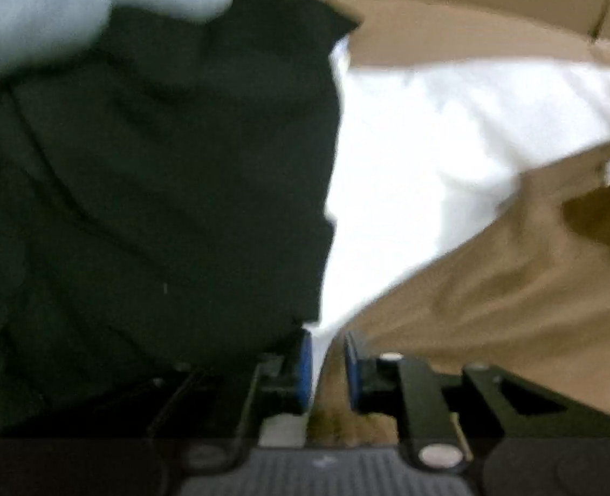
[INFO] depth to the point at (158, 274): 0.158 m
[INFO] the point at (503, 464)/the point at (56, 276) farther from lens: The point at (56, 276)
[INFO] line length the point at (28, 373) to the point at (482, 243): 0.225 m
[INFO] the point at (255, 106) depth value: 0.173 m
[INFO] viewer distance to the point at (216, 414): 0.075 m
[INFO] measured distance the point at (255, 106) to the point at (56, 276): 0.115 m
